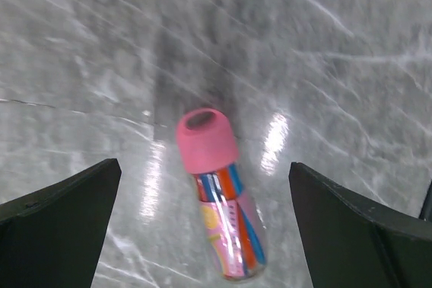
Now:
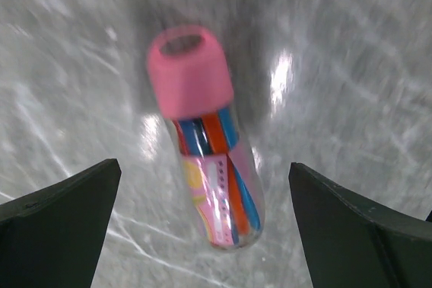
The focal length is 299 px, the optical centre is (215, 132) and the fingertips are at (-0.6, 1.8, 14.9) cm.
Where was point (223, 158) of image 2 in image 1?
[234, 203]
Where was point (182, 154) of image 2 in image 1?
[200, 201]
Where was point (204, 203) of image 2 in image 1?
[219, 240]
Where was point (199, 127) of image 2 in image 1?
[213, 180]
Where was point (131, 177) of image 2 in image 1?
[156, 224]
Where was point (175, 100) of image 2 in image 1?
[197, 160]
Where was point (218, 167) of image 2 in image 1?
[229, 210]
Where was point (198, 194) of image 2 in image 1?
[213, 233]
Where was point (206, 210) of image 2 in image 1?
[221, 246]
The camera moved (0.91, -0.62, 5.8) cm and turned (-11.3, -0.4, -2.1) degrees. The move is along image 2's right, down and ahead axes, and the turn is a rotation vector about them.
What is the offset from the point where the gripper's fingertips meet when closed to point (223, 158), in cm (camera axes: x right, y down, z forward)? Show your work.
Match in image 1: (234, 203)
Lens distortion: small
Corrected for the turn = (234, 203) rotated by (11.3, 0.4, 2.1) degrees = (234, 143)
Disparity in y = 143 - 158 = -15 px
Pixels from centre = 143 - 132 = 11 px
Depth = (focal length * move down - pixels from centre * move ahead) / disparity = (299 * (-0.62) - 11 * 5.8) / (-15) = (-185.38 - 63.8) / (-15) = -249.18 / (-15) = 16.6 cm
Right of the camera = (x - centre x) * depth / focal length = (223 - 215) * 16.6 / 299 = 0.4 cm
Down from the camera = (y - centre y) * depth / focal length = (158 - 132) * 16.6 / 299 = 1.4 cm
Offset = (right, down, depth) - fingertips = (0.4, 1.4, 16.6) - (-0.6, 1.8, 14.9) = (1.0, -0.4, 1.7) cm
Between the fingers? maybe
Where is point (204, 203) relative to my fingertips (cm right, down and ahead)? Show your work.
Match in image 1: (219, 240)
Lens distortion: small
Corrected for the turn = (219, 240) rotated by (11.3, 0.4, 2.1) degrees = (218, 177)
Disparity in y = 177 - 203 = -26 px
Pixels from centre = 177 - 132 = 45 px
Depth = (focal length * move down - pixels from centre * move ahead) / disparity = (299 * (-0.62) - 45 * 5.8) / (-26) = (-185.38 - 261) / (-26) = -446.38 / (-26) = 17.2 cm
Right of the camera = (x - centre x) * depth / focal length = (204 - 215) * 17.2 / 299 = -0.6 cm
Down from the camera = (y - centre y) * depth / focal length = (203 - 132) * 17.2 / 299 = 4.1 cm
Offset = (right, down, depth) - fingertips = (-0.6, 4.1, 17.2) - (-0.6, 1.8, 14.9) = (0.0, 2.3, 2.3) cm
Between the fingers? no
